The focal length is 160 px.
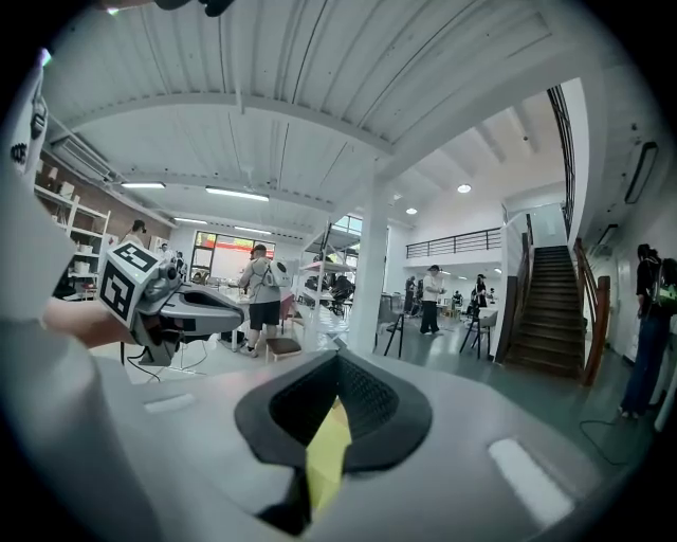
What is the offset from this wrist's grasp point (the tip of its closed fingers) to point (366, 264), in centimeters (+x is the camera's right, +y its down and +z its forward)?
(31.4, -13.9, 163.9)

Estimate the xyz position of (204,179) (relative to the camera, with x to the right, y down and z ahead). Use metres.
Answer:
(-2.572, -1.777, 2.282)

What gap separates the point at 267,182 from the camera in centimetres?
257.9

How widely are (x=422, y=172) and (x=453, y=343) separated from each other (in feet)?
21.052

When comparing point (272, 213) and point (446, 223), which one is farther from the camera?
point (446, 223)

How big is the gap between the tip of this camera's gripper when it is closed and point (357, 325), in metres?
1.729

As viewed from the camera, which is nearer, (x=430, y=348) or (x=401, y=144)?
(x=401, y=144)

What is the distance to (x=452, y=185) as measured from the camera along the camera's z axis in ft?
19.645

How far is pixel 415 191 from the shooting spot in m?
6.742

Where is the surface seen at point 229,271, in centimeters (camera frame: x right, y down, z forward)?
(-405.3, -1.4, 524.9)

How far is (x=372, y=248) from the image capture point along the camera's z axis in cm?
177.5

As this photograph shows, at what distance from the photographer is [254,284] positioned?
2.046 m

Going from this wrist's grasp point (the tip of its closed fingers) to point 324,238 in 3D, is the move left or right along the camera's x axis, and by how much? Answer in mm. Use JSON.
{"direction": "left", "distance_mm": 161}

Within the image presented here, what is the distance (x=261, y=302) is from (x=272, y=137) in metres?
2.139

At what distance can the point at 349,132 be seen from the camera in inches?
52.09

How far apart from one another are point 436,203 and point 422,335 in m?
6.854

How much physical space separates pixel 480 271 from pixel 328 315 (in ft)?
22.854

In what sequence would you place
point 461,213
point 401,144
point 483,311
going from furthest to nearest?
point 461,213 → point 483,311 → point 401,144

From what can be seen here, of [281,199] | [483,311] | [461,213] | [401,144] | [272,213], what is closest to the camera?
[401,144]

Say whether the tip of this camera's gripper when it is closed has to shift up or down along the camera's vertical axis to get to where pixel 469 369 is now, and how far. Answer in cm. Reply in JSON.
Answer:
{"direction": "down", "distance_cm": 119.3}

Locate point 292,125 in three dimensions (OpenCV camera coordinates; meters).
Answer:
(-0.517, -1.639, 1.383)

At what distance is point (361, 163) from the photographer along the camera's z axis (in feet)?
6.460

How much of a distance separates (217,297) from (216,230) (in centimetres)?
646.3

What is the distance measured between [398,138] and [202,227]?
646.3 centimetres

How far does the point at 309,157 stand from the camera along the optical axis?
1919mm

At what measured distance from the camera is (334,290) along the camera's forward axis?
191.1 centimetres

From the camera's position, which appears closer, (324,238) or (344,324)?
(324,238)
